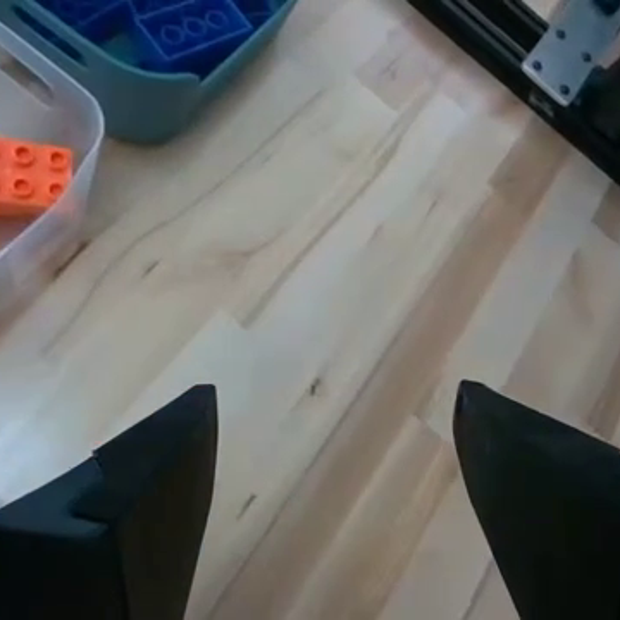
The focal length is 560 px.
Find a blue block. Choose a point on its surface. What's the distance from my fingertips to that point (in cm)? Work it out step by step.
Where the fingertips would meet: pixel (334, 414), depth ≈ 11.0 cm
Blue block: pixel (192, 35), depth ≈ 33.5 cm
Forward = object depth - fingertip depth = 33.5 - 11.0 = 22.5 cm
Right of the fingertips ≈ -6.5 cm
Down from the fingertips ≈ -18.9 cm
Distance = sqrt(forward^2 + right^2 + down^2) = sqrt(22.5^2 + (-6.5)^2 + (-18.9)^2) = 30.1 cm
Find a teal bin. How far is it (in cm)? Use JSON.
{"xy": [152, 102], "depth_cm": 30.2}
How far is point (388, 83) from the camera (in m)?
0.436
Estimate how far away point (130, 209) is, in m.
0.334
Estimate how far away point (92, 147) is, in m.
0.275
